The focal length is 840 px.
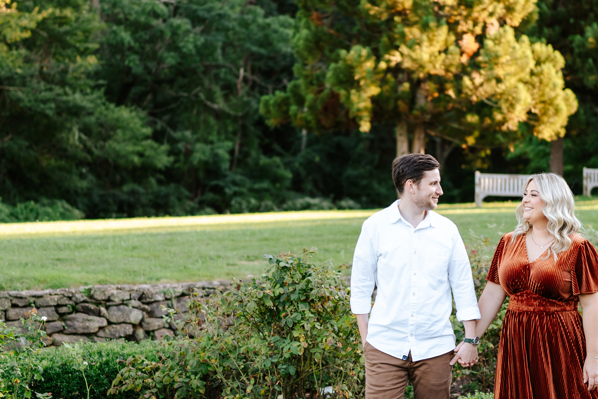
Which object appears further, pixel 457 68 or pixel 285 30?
pixel 285 30

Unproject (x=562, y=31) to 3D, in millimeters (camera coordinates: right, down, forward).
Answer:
(7735, -4946, 24088)

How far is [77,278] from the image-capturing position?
322 inches

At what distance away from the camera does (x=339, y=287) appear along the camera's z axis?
516 centimetres

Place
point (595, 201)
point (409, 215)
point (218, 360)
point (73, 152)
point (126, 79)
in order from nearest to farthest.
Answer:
point (409, 215), point (218, 360), point (595, 201), point (73, 152), point (126, 79)

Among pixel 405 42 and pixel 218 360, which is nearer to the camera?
pixel 218 360

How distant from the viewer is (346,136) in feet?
101

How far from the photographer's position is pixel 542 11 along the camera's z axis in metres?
23.1

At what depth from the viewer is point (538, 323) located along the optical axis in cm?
373

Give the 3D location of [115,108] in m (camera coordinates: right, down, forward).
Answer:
(-5.07, -2.53, 24.01)

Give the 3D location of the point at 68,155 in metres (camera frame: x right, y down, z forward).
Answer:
(-6.17, -1.16, 23.25)

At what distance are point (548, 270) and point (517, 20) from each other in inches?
696

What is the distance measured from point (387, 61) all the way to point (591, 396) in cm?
1694

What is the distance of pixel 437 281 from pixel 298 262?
1.32 metres

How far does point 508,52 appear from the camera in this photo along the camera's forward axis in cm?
1968

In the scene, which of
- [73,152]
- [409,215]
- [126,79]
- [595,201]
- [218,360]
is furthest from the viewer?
[126,79]

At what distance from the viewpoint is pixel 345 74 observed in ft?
66.1

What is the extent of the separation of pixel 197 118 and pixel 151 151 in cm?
342

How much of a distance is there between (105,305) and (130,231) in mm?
4414

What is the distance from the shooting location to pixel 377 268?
3992 millimetres

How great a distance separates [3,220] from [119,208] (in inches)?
227

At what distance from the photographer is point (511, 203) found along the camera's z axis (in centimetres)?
1885

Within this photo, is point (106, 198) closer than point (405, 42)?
No
